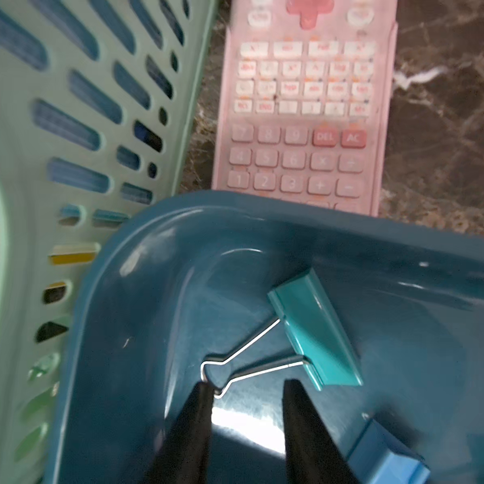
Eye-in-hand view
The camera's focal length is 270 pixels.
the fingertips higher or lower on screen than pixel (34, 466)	higher
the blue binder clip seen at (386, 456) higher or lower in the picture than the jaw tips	lower
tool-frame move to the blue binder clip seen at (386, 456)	right 0.064 metres, then down 0.048 metres, then forward 0.008 metres
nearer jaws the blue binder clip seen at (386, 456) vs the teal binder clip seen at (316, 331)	the teal binder clip
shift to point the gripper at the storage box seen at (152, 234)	left 0.033 metres, then up 0.047 metres
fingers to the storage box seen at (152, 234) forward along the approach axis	0.025 metres
